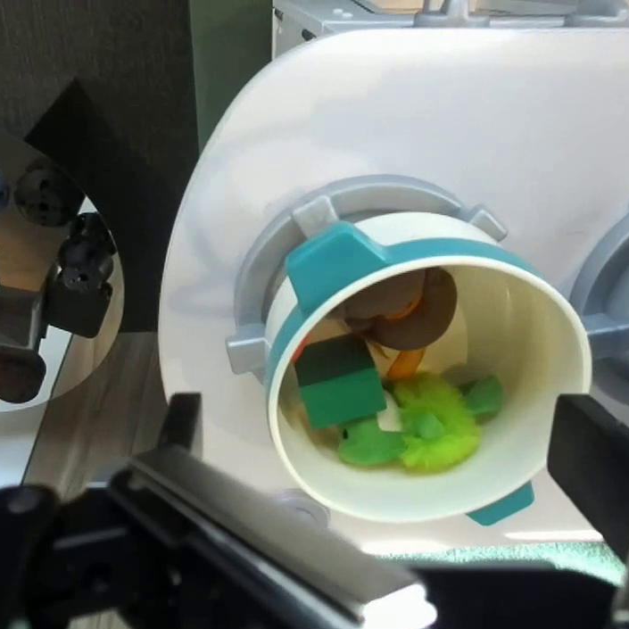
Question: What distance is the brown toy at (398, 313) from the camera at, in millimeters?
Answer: The camera is 265 mm from the brown toy at (398, 313).

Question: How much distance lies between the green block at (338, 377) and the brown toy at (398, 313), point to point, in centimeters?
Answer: Roughly 3.7 cm.

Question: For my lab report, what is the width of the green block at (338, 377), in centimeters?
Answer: 3.3 cm, roughly.

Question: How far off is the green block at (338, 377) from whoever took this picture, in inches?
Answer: 10.9 in from the camera.

